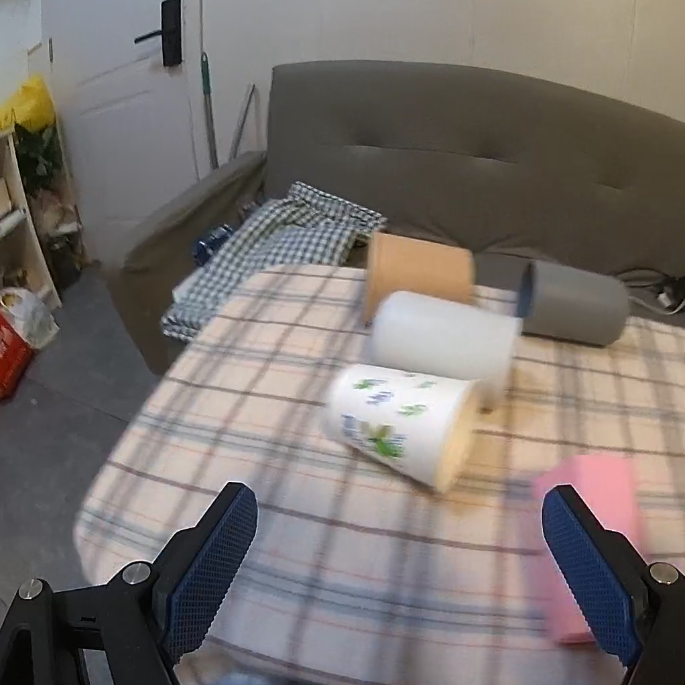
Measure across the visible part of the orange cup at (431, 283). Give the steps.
Actual size ≈ 9.1 cm
Edge pixels: (365, 277), (474, 287)
Size in pixels = √((474 − 365)² + (287 − 277)²) = 109 px
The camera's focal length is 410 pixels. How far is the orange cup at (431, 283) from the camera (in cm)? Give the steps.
Depth = focal length × actual size ÷ size in pixels = 410 × 9.1 ÷ 109 = 34.2 cm
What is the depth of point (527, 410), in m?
0.32
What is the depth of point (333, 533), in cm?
23.3
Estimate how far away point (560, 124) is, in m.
0.76
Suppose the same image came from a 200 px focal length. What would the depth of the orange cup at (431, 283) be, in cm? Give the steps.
Depth = focal length × actual size ÷ size in pixels = 200 × 9.1 ÷ 109 = 16.7 cm
